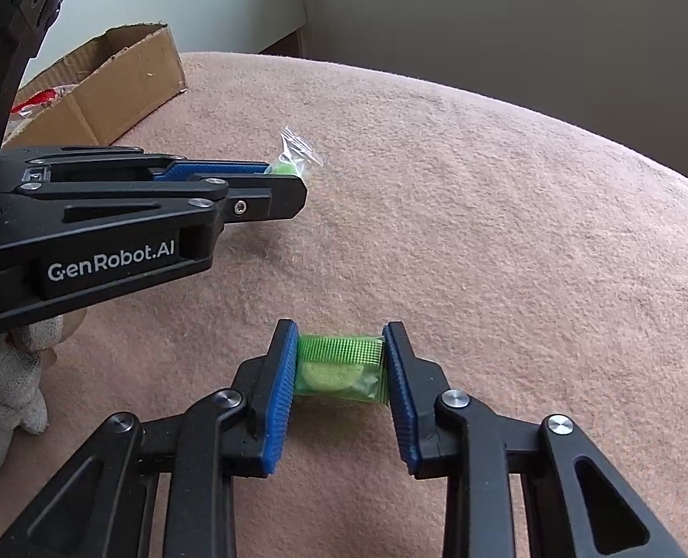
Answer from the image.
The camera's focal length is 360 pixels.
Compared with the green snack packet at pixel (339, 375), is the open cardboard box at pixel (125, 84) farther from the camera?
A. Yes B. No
A

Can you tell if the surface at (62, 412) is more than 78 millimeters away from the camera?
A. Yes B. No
A

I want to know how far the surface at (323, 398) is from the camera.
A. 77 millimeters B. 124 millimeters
B

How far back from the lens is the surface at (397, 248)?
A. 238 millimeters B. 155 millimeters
B

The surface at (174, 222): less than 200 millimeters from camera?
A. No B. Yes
B

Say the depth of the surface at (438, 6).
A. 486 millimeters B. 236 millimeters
A

